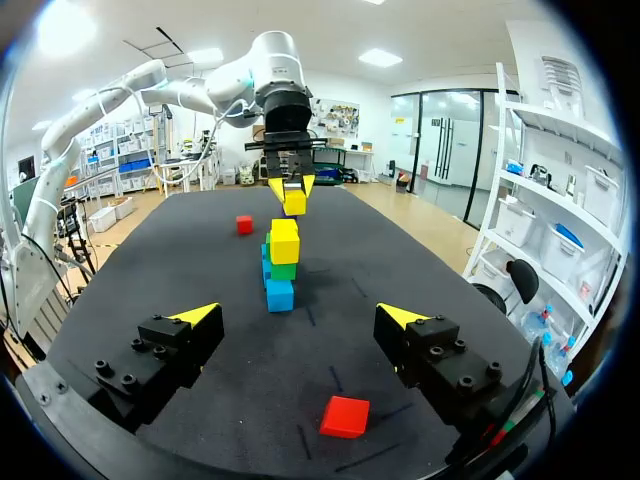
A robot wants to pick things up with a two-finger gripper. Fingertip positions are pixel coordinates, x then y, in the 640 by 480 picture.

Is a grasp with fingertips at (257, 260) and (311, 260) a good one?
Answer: Yes

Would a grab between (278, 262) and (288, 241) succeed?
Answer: No

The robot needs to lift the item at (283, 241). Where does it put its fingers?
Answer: [[263, 251], [304, 250]]

